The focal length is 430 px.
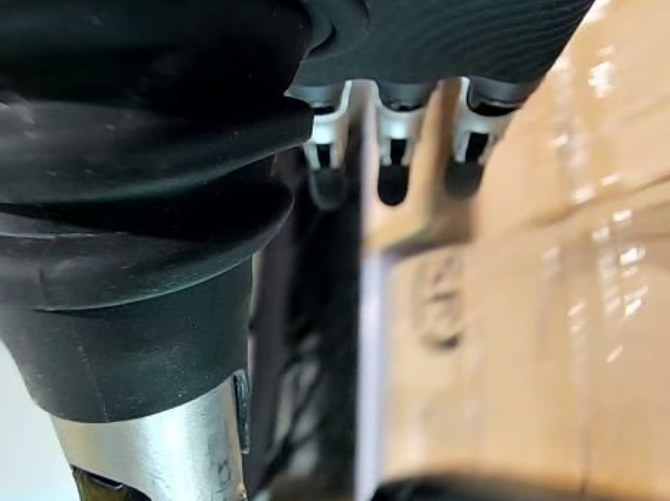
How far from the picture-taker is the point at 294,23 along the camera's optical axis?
61 millimetres

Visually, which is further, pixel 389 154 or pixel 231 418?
pixel 389 154

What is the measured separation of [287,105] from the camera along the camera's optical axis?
0.065 m

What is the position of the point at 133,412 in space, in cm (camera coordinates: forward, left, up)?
(7.7, 3.6, -2.9)

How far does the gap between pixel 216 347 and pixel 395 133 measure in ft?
0.352

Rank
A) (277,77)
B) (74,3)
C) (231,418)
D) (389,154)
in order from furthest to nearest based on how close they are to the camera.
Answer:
(389,154), (231,418), (277,77), (74,3)

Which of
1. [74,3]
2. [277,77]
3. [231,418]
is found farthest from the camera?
[231,418]

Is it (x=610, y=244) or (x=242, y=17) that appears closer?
(x=242, y=17)

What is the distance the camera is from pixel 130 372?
0.073 m

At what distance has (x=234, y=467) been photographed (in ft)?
0.312

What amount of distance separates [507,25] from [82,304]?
84 mm

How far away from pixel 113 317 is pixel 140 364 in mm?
11

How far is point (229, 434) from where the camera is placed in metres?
0.091

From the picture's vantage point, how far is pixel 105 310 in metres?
0.065

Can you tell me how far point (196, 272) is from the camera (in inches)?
2.50

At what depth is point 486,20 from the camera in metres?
0.078

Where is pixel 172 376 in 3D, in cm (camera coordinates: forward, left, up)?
(7.6, 2.8, -2.2)

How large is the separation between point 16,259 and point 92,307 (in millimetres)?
12

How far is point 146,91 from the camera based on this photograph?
0.167 feet

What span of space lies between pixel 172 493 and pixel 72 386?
3.0 cm

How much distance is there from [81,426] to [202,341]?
0.027m

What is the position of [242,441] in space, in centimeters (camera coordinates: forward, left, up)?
(9.9, 2.1, -4.4)
